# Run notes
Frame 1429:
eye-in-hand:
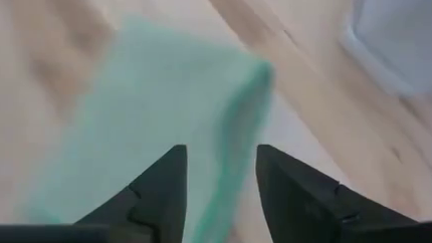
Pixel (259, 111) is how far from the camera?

27.7 cm

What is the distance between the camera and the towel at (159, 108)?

27.6 cm

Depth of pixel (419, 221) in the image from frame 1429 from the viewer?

25.8 cm

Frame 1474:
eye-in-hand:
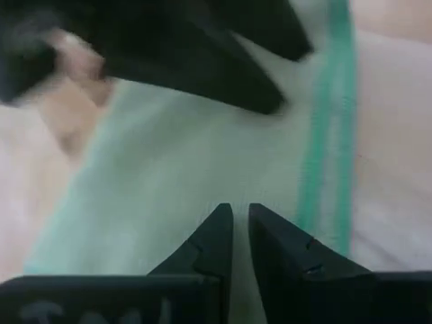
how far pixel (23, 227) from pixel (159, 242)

11.8 cm

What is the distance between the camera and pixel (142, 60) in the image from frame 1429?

28.7 cm

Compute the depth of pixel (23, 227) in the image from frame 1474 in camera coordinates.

19.8 cm

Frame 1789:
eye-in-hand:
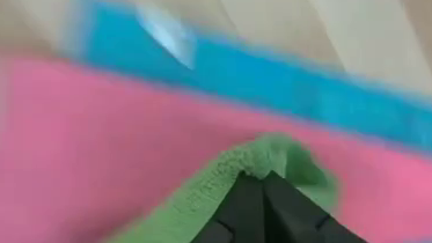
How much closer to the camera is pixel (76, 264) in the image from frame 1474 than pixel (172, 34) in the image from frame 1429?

13.2 cm

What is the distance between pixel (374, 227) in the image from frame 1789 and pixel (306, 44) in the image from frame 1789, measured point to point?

11.9 cm

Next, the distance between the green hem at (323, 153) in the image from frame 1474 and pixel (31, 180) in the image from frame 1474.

21.4 cm

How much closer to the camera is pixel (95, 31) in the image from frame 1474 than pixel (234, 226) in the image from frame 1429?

14.7 cm

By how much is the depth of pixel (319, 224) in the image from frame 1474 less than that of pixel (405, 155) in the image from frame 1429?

15.4 cm

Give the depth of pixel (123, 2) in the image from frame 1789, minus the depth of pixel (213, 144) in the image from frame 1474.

4.4 cm

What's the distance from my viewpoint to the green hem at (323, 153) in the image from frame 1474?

13.2 cm

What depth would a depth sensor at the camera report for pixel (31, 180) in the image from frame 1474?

22.4 cm

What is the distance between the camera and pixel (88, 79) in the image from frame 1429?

28.1 cm

